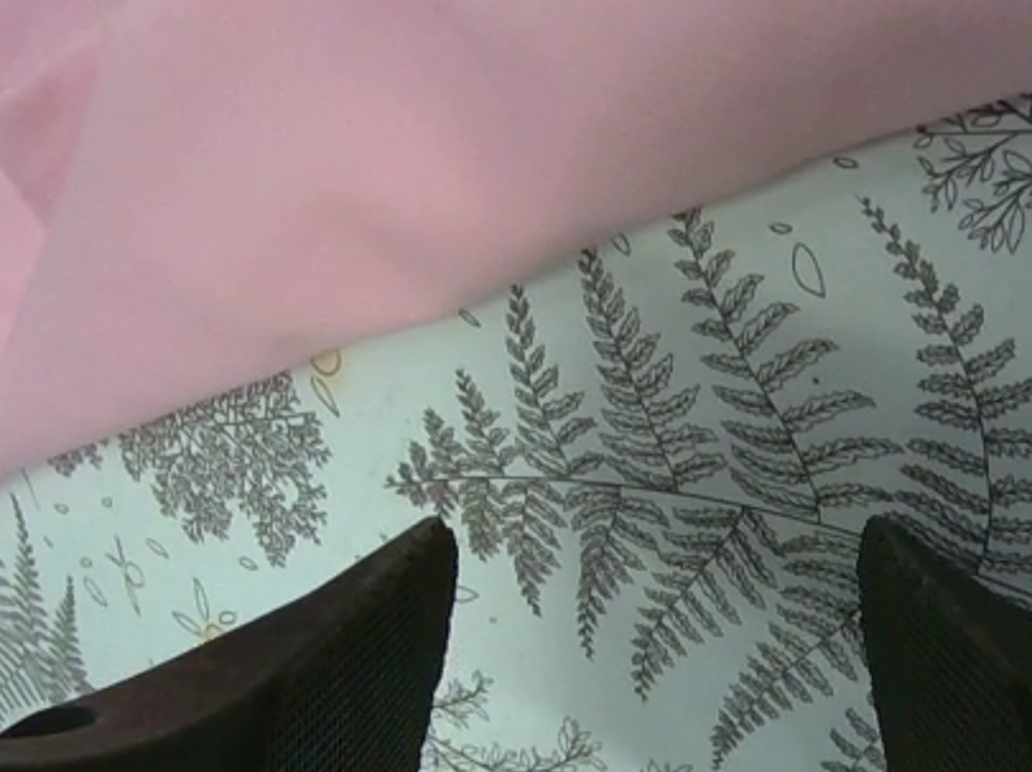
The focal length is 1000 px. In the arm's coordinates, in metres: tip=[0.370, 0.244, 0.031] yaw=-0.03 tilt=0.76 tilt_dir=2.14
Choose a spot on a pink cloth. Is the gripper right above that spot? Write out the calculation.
Pink cloth: pixel (281, 72)
Where the gripper would land: (708, 504)
Gap right in the picture: about -0.067 m
Gap up in the picture: about 0.069 m
Picture right, in the arm's axes = (cos(yaw), sin(yaw)) = (cos(-0.03), sin(-0.03)) = (1.000, -0.030)
Picture up, in the arm's axes = (-sin(yaw), cos(yaw)) = (0.030, 1.000)
Move = gap right * picture right + gap up * picture up = -0.067 * (1.000, -0.030) + 0.069 * (0.030, 1.000) = (-0.065, 0.071) m
New position = tip + move = (0.370, 0.244) + (-0.065, 0.071) = (0.305, 0.315) m
Length of the move = sqrt((-0.065)^2 + 0.071^2) = 0.096 m
Lined up (within 0.02 m)? 0.096 >= 0.02, so no
